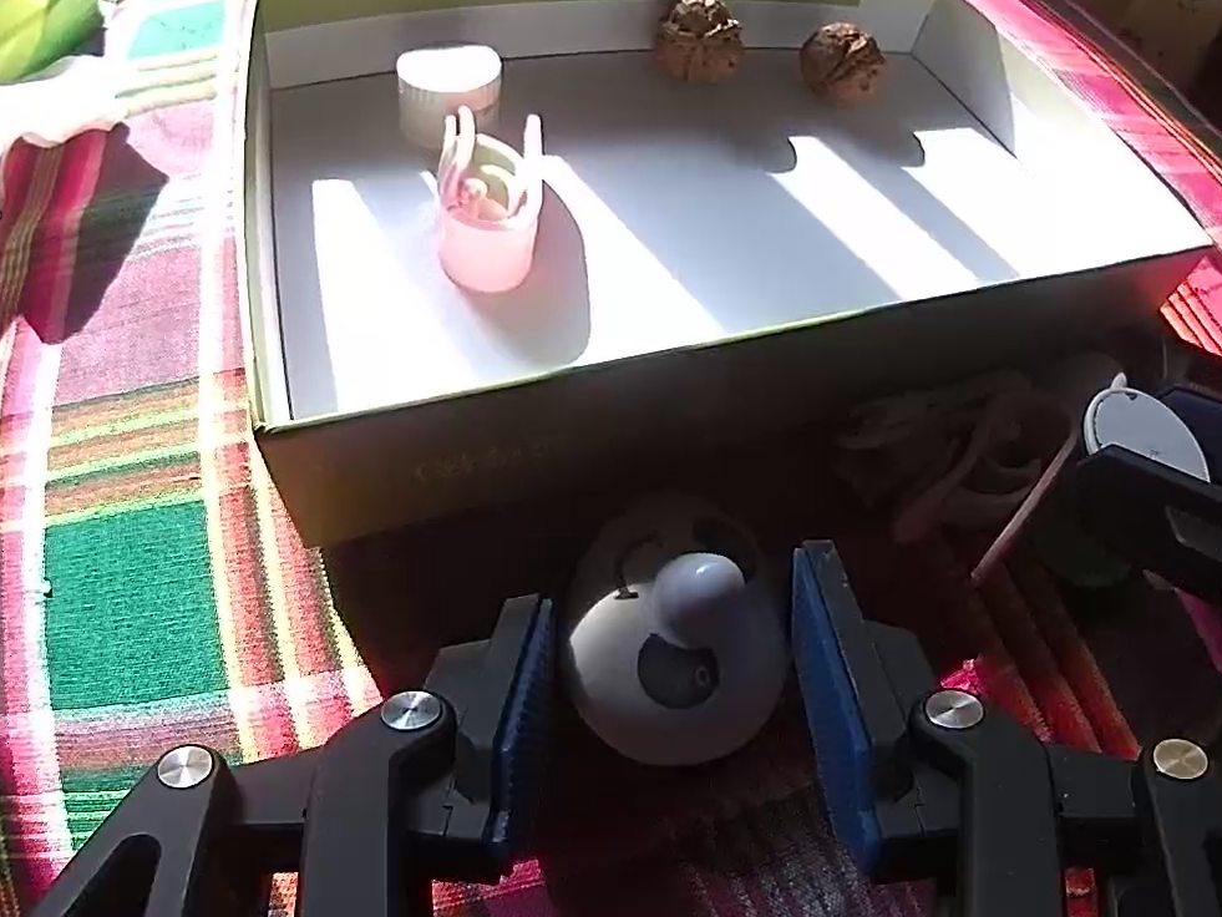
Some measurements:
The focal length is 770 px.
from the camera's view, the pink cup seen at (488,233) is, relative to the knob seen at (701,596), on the left.
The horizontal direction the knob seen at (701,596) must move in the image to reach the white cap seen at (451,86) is left.
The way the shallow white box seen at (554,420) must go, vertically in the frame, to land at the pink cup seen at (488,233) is up.
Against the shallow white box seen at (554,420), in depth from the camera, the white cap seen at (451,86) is farther.
